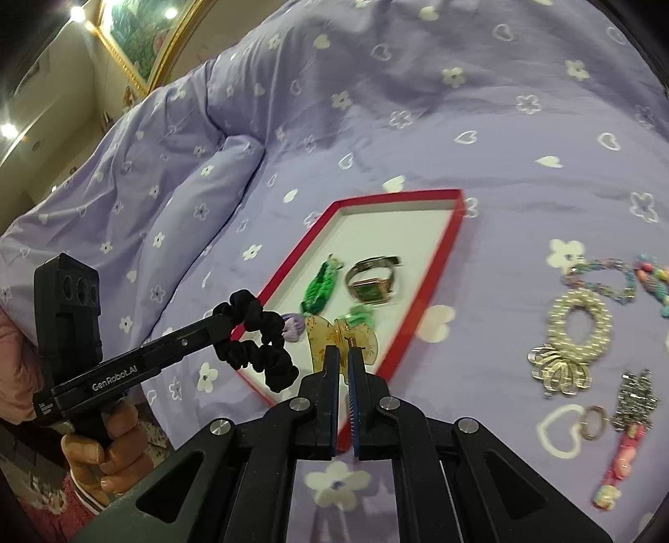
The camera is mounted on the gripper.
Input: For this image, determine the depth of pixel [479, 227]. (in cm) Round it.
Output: In camera coordinates, pixel [479, 227] has a depth of 24 centimetres.
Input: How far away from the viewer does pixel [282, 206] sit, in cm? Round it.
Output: Pixel [282, 206] sits 52 centimetres from the camera.
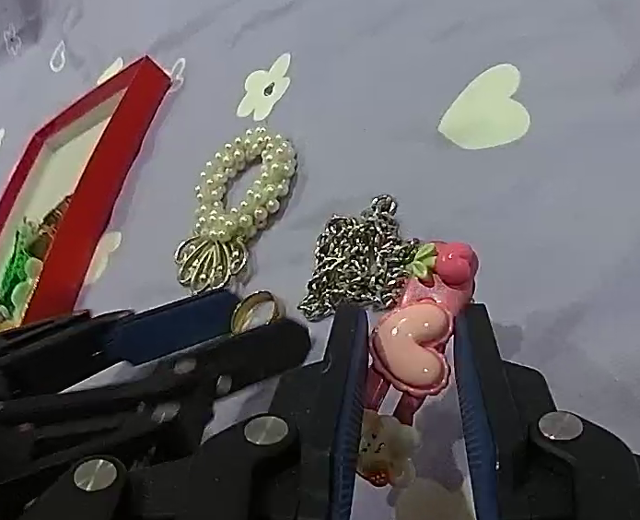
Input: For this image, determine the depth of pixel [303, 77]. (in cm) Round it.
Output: In camera coordinates, pixel [303, 77] has a depth of 28 centimetres.
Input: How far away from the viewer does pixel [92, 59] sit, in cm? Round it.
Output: Pixel [92, 59] sits 54 centimetres from the camera.
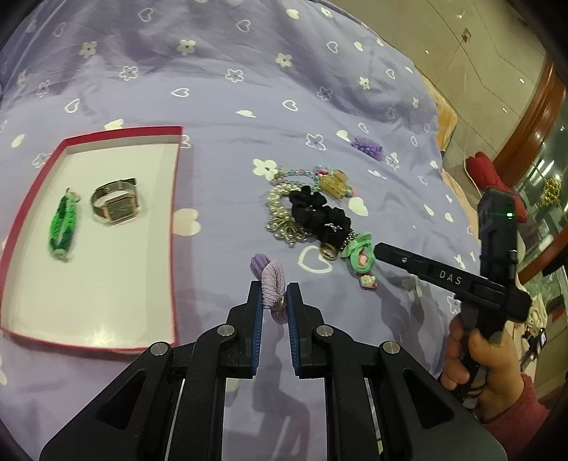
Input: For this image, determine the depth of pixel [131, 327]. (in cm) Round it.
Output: In camera coordinates, pixel [131, 327] has a depth of 13 centimetres.
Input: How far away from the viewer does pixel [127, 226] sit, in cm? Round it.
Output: Pixel [127, 226] sits 19 centimetres from the camera.
